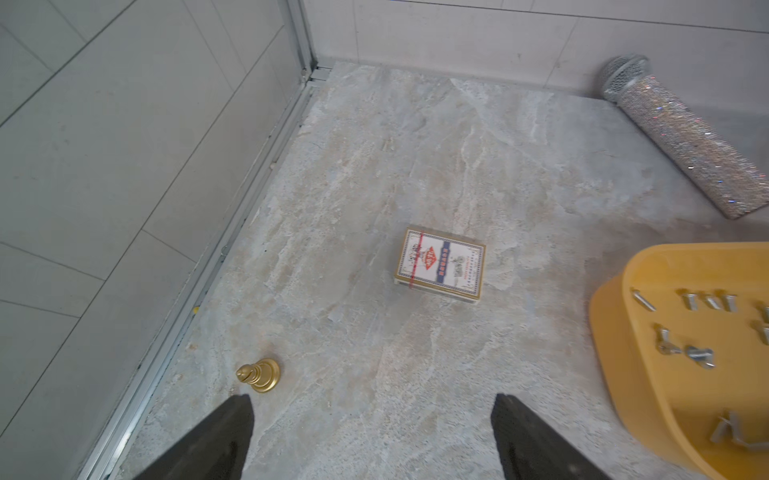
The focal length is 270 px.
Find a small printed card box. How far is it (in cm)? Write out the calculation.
Position in the image: (439, 263)
Endpoints: (400, 254), (482, 275)
Apparent size = √((482 - 400)² + (275 - 254)²) = 85 px
True size ≈ 8.4 cm
Distance from the camera = focal length × true size / apparent size = 270 × 8.4 / 85 = 26.7 cm
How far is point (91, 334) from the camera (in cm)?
26.4
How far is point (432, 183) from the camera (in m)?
0.34
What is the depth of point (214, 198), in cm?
36.7
